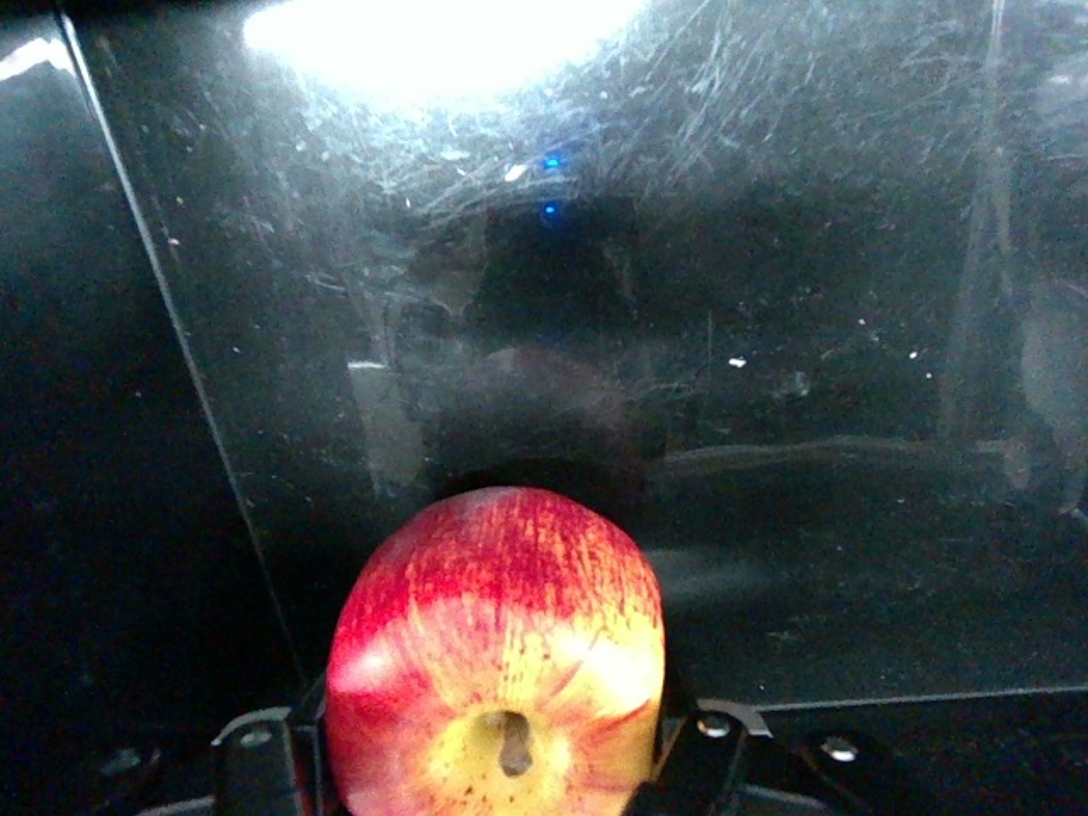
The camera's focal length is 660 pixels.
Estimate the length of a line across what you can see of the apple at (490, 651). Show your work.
Actual size ≈ 6.0 cm
Endpoints: (330, 651), (663, 651)
Size in pixels = 663 - 330 = 333 px
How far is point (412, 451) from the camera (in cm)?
17.6
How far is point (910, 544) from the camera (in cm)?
17.9
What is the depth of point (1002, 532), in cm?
17.5
